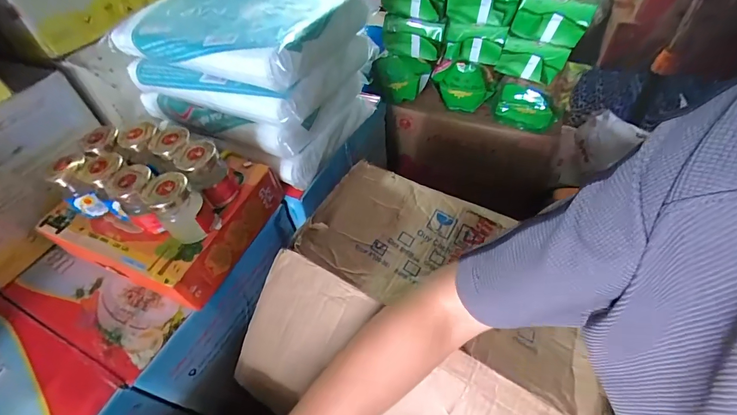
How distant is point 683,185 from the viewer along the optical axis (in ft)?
0.626

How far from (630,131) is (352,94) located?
1.938 ft

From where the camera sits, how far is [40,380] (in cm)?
41.4

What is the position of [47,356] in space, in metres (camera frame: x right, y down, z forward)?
(-0.375, 0.174, 0.430)

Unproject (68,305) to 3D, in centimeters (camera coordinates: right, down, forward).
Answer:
(-38.3, 12.5, 47.2)

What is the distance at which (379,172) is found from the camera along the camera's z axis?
539mm

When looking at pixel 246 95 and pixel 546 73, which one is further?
pixel 546 73

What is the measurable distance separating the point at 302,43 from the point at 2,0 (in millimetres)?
354

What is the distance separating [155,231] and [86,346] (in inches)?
6.13

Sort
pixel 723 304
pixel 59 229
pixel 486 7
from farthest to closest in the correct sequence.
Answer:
pixel 486 7 > pixel 59 229 > pixel 723 304

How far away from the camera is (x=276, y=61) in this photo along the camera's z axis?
1.313 ft

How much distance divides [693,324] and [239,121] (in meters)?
0.497

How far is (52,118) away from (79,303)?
0.813 ft

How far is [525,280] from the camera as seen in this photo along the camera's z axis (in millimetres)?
270

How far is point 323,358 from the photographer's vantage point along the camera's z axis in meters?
0.438

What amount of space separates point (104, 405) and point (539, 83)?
2.557ft

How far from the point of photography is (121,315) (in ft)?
1.498

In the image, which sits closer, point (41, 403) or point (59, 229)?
point (41, 403)

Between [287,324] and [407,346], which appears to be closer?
[407,346]

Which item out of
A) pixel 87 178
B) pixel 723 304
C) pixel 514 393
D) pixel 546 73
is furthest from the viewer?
pixel 546 73

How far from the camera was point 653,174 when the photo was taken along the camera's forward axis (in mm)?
209

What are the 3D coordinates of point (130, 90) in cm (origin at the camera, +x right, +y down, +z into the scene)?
(-36.7, -18.1, 57.0)

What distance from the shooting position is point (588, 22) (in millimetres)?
575
